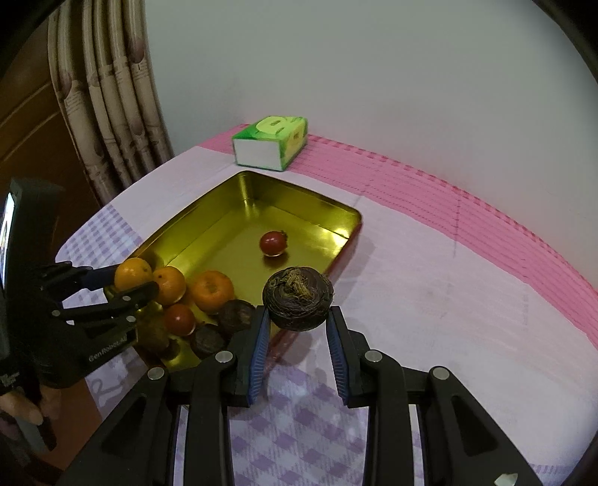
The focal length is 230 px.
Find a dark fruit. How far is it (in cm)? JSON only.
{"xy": [273, 243], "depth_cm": 24.1}
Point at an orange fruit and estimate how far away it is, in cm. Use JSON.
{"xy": [133, 272], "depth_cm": 16.4}
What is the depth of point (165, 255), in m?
0.241
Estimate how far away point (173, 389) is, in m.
0.062
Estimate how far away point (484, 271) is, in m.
0.237
